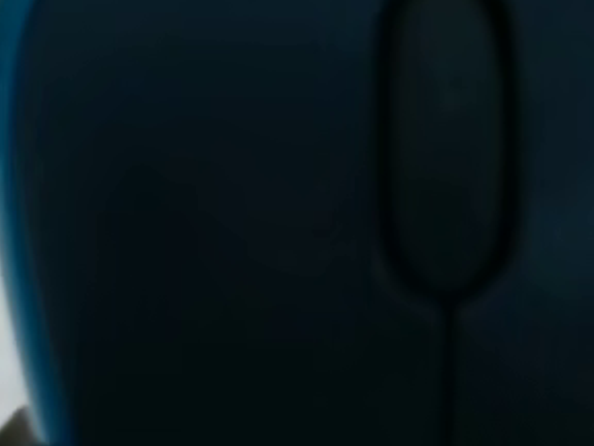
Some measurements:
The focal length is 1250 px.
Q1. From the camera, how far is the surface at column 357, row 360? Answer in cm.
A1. About 8.0 centimeters.

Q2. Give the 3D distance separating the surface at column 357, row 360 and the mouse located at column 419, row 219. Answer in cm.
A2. About 1.0 centimeters.

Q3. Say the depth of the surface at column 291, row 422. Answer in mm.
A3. About 81 millimeters.

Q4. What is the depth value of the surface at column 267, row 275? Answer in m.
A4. About 0.078 meters.

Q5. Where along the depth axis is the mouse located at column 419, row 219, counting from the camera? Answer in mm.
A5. About 78 millimeters.

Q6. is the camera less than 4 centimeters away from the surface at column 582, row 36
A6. No.

